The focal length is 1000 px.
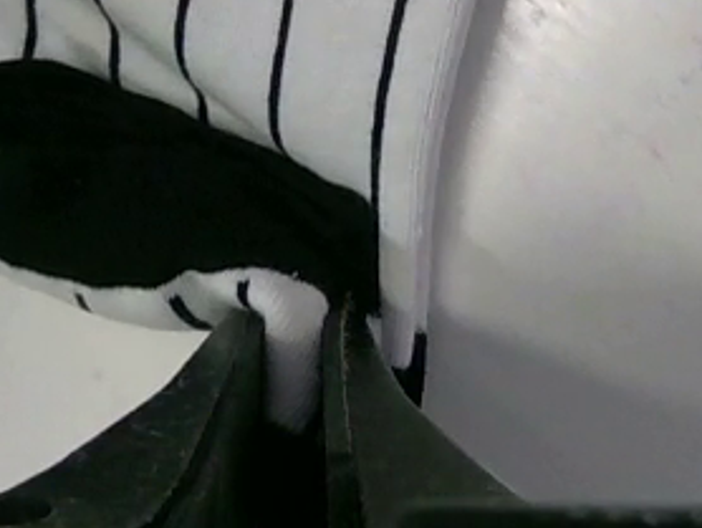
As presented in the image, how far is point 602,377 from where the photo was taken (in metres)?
0.146

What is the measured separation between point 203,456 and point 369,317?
60mm

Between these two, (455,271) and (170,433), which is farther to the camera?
(455,271)

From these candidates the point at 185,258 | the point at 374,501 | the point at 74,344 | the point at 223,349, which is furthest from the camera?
the point at 74,344

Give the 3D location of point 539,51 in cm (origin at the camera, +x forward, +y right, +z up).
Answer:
(13.0, 2.5, 2.8)

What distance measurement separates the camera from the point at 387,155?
139mm

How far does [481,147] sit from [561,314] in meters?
0.027

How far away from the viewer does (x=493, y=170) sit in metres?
0.140

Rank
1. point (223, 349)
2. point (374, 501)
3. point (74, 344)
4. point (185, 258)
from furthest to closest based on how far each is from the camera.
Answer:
point (74, 344) → point (185, 258) → point (223, 349) → point (374, 501)

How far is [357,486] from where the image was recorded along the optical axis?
8.2cm

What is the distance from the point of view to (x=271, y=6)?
138mm

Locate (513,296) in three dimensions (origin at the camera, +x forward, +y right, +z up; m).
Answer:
(0.146, 0.024, -0.005)

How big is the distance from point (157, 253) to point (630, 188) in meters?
0.066

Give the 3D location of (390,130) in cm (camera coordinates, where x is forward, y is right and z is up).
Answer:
(13.8, 0.5, 1.9)

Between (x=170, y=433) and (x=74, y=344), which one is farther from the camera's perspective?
(x=74, y=344)

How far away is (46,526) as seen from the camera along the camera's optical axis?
2.75 inches

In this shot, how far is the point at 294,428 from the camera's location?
14.0 cm

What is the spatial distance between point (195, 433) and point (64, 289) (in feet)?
0.211

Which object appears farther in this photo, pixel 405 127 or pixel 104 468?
pixel 405 127

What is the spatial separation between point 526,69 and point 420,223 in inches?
1.02

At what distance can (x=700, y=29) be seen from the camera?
0.395ft

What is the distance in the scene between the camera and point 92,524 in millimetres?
70
